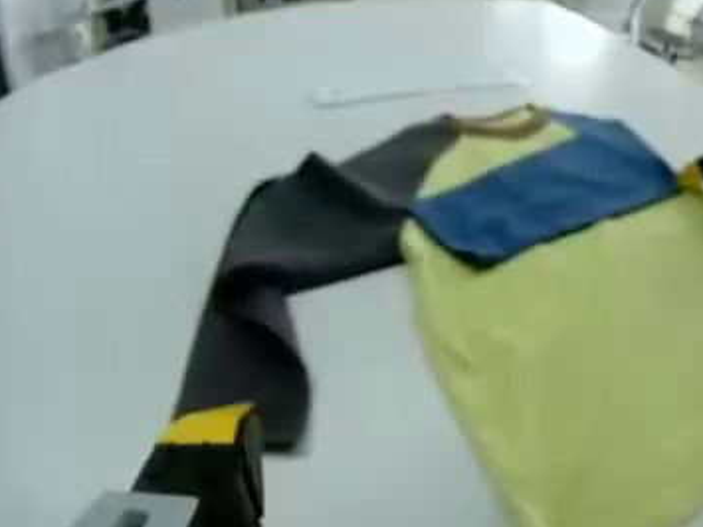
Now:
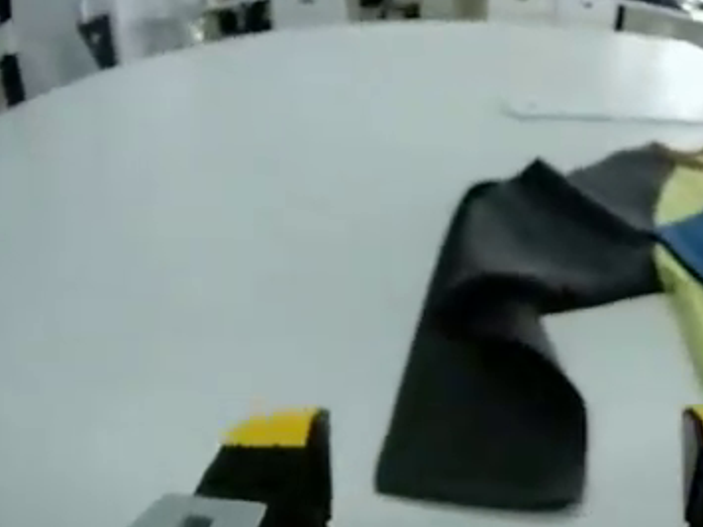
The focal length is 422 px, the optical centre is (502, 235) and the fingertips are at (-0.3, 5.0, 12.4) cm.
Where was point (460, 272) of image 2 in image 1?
[224, 266]
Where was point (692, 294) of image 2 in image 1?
[426, 264]
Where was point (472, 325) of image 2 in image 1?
[230, 310]
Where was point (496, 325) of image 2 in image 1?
[245, 310]
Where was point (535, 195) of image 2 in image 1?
[309, 185]
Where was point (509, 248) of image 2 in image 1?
[266, 240]
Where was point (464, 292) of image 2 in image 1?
[221, 284]
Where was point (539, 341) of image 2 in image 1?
[276, 319]
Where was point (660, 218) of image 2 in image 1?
[423, 192]
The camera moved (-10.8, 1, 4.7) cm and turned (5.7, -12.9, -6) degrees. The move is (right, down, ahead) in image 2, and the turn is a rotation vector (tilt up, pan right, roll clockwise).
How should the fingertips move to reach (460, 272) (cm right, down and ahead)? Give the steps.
In image 1: (224, 266)
Lens distortion: too large to triangulate
Depth ≈ 21.6 cm
Right of the camera = (x − centre x) × depth ÷ focal length = (460 − 502) × 21.6 ÷ 422 = -2.1 cm
Down from the camera = (y − centre y) × depth ÷ focal length = (272 − 235) × 21.6 ÷ 422 = 1.9 cm
From the fingertips = (right, down, depth) − fingertips = (-2.1, 1.9, 21.6) − (-0.3, 5.0, 12.4) = (-1.8, -3.1, 9.2) cm
If I closed now, would that point be between the fingertips? no
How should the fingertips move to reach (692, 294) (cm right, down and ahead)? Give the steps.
In image 1: (426, 264)
Lens distortion: too large to triangulate
Depth ≈ 24.0 cm
Right of the camera ≈ 11.7 cm
Down from the camera ≈ 3.6 cm
From the fingertips = (right, down, depth) − fingertips = (11.7, 3.6, 24.0) − (-0.3, 5.0, 12.4) = (12.0, -1.4, 11.6) cm
If I closed now, would that point be between the fingertips? no
